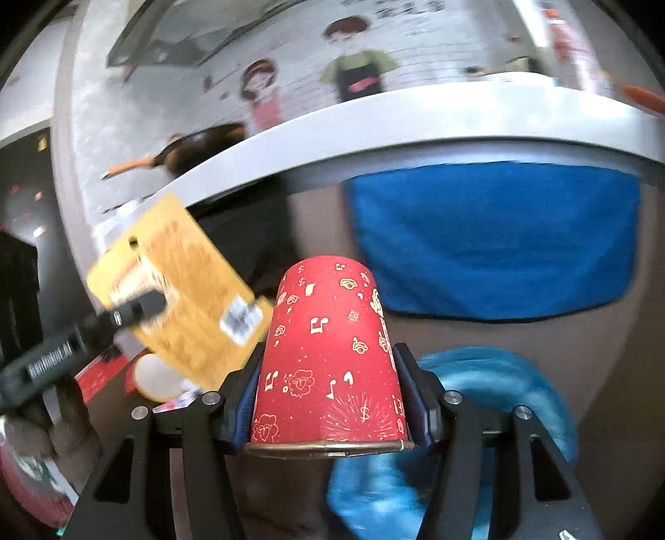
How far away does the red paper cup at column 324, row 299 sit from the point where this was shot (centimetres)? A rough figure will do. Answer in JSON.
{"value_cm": 10}
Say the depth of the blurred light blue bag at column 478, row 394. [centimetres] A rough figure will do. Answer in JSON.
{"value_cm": 26}
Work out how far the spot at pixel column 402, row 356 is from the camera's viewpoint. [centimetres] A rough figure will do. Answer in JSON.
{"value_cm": 9}
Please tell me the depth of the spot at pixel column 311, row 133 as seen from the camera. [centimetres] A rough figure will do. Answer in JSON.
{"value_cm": 22}
